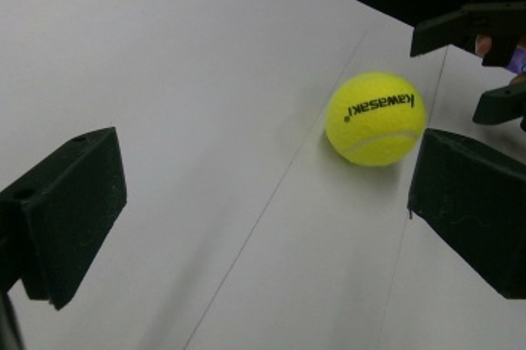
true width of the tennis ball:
0.063m
